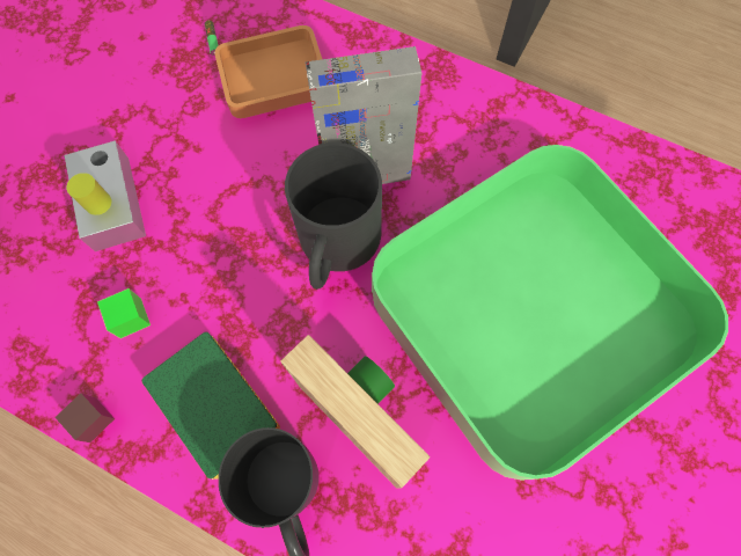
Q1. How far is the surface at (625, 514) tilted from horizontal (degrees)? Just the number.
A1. 0

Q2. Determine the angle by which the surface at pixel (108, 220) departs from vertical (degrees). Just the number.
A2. 90

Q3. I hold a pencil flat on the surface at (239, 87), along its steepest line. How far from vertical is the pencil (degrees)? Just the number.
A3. 90

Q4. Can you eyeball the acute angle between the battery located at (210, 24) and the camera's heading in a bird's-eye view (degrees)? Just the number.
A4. 13

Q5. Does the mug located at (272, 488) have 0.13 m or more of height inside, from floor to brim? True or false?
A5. False

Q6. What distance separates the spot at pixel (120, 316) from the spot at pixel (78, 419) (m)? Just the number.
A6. 0.10

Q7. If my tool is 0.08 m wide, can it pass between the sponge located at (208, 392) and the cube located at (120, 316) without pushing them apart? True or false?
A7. False

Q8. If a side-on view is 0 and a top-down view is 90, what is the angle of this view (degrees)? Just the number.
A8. 70

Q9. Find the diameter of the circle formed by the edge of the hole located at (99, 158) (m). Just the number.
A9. 0.02

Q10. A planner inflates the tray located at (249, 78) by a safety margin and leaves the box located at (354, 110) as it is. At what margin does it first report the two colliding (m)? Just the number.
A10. 0.09

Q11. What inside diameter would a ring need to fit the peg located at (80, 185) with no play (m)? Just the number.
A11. 0.03

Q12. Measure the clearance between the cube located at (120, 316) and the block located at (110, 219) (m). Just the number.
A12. 0.06

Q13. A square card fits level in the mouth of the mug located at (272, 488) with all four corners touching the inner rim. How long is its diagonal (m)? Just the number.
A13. 0.07

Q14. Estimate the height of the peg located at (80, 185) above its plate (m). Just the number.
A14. 0.04

